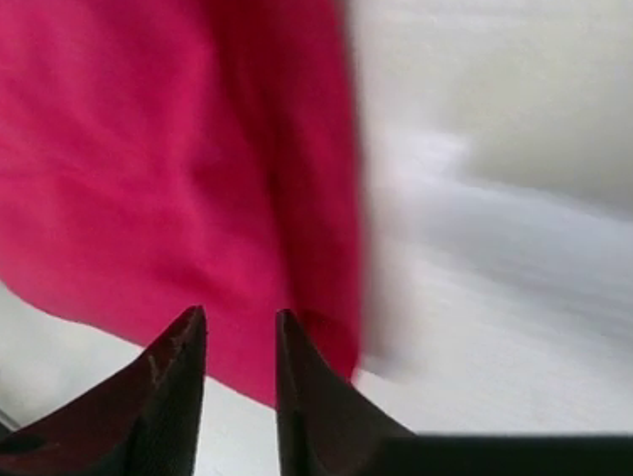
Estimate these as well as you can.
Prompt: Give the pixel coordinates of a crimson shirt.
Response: 98,90

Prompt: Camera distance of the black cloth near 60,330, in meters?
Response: not in this picture

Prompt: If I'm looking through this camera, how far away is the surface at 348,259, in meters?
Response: 0.184

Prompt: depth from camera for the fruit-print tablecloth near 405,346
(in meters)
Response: not in frame

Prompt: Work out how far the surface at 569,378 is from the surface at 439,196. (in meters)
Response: 0.056

